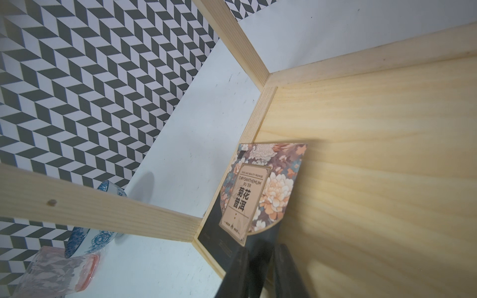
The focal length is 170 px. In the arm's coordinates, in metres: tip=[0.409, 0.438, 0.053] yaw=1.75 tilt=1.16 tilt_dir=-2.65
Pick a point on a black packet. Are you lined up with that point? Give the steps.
Black packet: pixel (258, 196)
Spot straight below the gripper: (265, 253)
Gap right in the picture: about 0.005 m, ignoring height (the point only appears left of the landing spot because of the viewpoint)
Gap up in the picture: about 0.031 m
Picture right, in the arm's axes = (cos(yaw), sin(yaw)) = (cos(1.75), sin(1.75)) = (-0.178, 0.984)
Picture up, in the arm's axes = (-sin(yaw), cos(yaw)) = (-0.984, -0.178)
Move = gap right * picture right + gap up * picture up = 0.005 * (-0.178, 0.984) + 0.031 * (-0.984, -0.178) = (-0.031, -0.001) m
Goal = tip + move = (0.409, 0.438) + (-0.031, -0.001) = (0.378, 0.437) m
Length of the move = sqrt((-0.031)^2 + (-0.001)^2) = 0.031 m
Lined up (within 0.02 m)? 0.031 >= 0.02, so no
